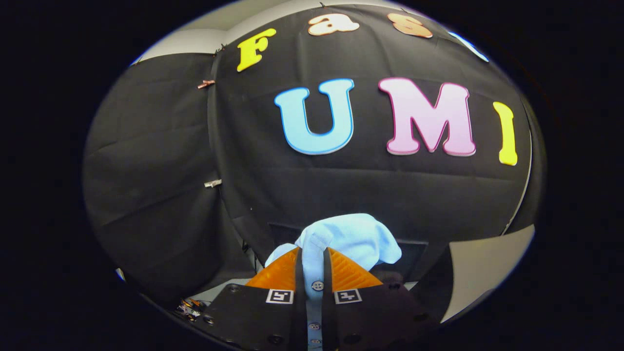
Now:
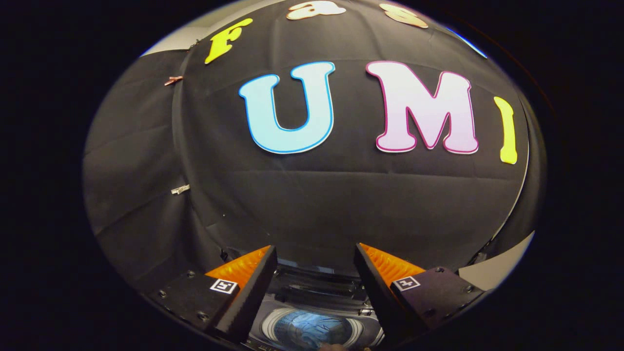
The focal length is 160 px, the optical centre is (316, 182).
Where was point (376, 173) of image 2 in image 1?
[387, 171]
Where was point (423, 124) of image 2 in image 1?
[425, 131]
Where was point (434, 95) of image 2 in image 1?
[434, 106]
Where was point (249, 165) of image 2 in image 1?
[282, 163]
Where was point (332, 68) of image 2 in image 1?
[352, 85]
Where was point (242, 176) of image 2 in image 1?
[274, 173]
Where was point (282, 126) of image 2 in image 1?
[312, 132]
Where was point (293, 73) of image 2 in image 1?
[321, 88]
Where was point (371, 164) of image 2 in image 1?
[383, 163]
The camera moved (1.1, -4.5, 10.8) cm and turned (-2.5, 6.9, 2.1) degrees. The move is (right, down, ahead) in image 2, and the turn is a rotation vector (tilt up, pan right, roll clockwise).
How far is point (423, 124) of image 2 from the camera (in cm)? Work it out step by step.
In image 1: (425, 131)
Lens distortion: too large to triangulate
Depth ≈ 33.6 cm
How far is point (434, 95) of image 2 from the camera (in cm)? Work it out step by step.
In image 1: (434, 106)
Lens distortion: too large to triangulate
Depth ≈ 28.4 cm
